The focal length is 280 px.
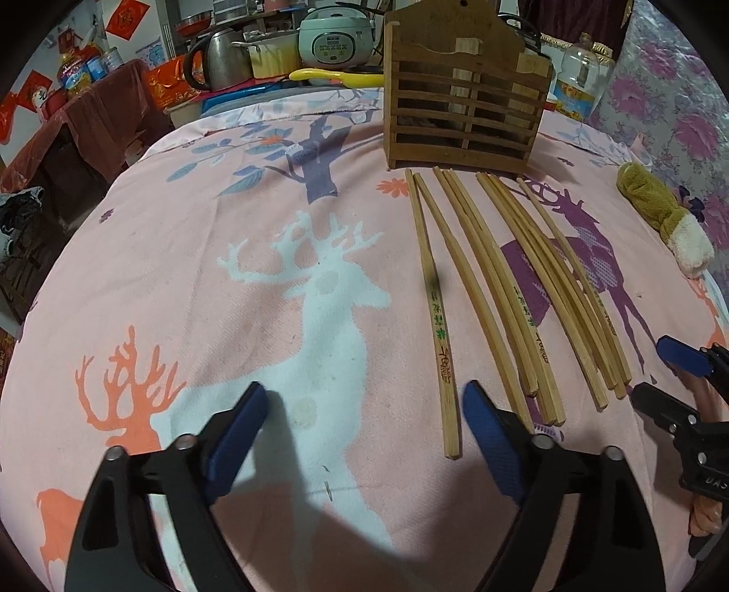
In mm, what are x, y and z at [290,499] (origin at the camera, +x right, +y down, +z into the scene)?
(-30, 76, 91)

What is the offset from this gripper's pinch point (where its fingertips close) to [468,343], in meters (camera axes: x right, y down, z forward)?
(0.051, -0.018, 0.002)

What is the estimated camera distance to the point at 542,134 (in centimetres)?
33.0

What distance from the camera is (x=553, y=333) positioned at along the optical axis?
0.446 ft

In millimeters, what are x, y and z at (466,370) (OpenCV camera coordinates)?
(48, 28, 125)

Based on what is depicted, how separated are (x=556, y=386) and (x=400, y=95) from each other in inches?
9.03

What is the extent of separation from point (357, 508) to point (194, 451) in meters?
0.066

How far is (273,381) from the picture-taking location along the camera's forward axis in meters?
0.120

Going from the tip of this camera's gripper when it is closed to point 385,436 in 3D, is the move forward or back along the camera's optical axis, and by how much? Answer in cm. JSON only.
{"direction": "back", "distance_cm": 2.2}

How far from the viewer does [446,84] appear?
6.54 inches

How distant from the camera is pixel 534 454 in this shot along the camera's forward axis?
2.49 inches

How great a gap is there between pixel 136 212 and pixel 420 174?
0.939 ft

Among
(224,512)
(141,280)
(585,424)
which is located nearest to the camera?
(224,512)

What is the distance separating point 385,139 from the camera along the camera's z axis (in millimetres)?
226

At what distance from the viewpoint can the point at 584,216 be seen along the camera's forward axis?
0.656 feet

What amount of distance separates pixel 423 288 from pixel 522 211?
12.7cm

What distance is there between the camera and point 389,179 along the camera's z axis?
0.697 ft

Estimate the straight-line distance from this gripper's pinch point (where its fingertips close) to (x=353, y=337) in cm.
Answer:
2.3

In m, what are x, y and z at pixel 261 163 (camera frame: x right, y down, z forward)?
(-0.099, -0.140, 0.228)

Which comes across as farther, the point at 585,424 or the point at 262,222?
the point at 262,222

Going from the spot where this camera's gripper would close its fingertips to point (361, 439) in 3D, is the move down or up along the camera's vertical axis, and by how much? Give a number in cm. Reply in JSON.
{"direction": "down", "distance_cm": 1.8}

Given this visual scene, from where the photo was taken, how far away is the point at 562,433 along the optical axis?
0.342 ft

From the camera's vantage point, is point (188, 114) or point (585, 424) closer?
point (585, 424)

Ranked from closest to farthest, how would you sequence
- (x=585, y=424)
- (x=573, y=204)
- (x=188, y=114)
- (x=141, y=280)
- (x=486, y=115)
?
(x=585, y=424), (x=141, y=280), (x=486, y=115), (x=573, y=204), (x=188, y=114)

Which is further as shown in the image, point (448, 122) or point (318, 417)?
point (448, 122)

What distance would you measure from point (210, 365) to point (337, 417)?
0.068 metres

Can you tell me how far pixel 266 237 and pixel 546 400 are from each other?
0.187 metres
